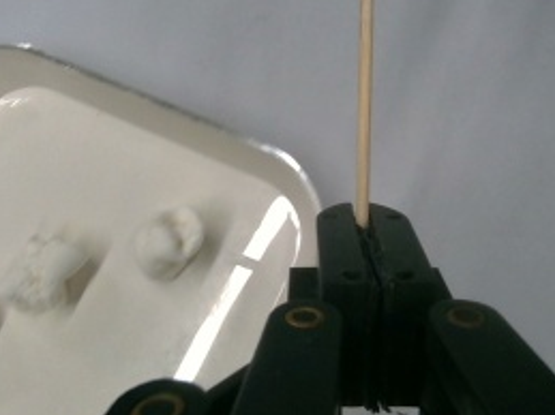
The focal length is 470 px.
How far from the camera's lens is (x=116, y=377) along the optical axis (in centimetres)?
16.0

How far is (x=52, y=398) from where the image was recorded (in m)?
0.162

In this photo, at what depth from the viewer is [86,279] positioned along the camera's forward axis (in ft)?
0.552

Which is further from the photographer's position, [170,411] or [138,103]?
[138,103]

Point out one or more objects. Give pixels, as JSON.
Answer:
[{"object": "thin wooden skewer", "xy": [365, 88]}]

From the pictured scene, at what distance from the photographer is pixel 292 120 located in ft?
0.556

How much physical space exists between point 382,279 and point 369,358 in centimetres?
1.4

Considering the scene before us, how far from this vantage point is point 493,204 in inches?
6.01

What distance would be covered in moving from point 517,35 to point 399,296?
132 millimetres

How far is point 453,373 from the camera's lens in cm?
6.0

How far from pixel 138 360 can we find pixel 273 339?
109 millimetres

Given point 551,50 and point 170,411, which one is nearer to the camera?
point 170,411

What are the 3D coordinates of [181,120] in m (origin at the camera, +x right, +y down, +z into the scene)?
(-0.032, -0.029, 0.158)

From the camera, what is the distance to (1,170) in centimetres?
18.1

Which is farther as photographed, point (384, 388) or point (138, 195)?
point (138, 195)

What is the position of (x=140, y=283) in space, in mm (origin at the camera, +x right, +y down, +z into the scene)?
(-47, 27, 165)

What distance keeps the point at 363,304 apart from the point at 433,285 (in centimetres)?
1.2

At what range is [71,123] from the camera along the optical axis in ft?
0.591
